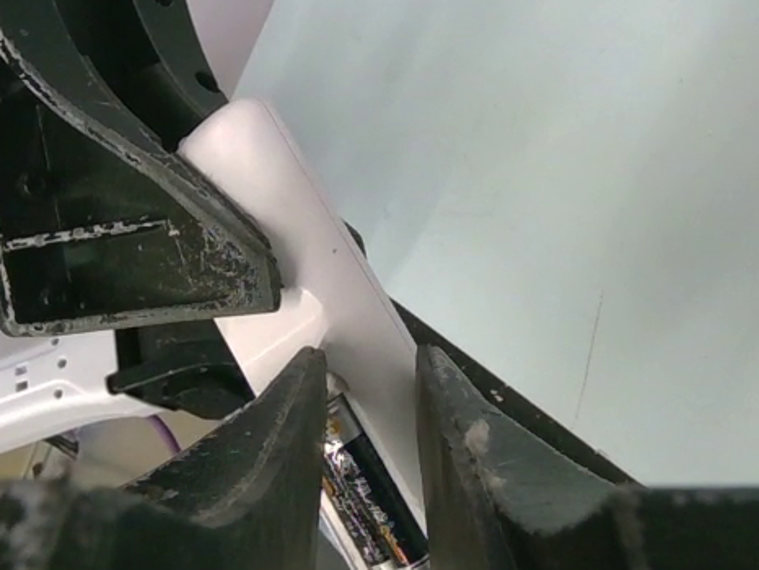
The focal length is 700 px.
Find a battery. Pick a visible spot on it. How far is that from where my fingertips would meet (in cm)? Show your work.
Where the fingertips would meet: pixel (371, 365), depth ≈ 14.9 cm
Battery: pixel (360, 489), depth ≈ 15.4 cm
Ahead = object depth - fingertip depth = 15.4 - 14.9 = 0.5 cm
Right of the fingertips ≈ -0.2 cm
Down from the fingertips ≈ 2.8 cm
Distance = sqrt(ahead^2 + right^2 + down^2) = sqrt(0.5^2 + (-0.2)^2 + 2.8^2) = 2.9 cm
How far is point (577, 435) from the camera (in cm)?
37.8
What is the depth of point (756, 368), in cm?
32.4
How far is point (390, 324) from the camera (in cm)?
15.8
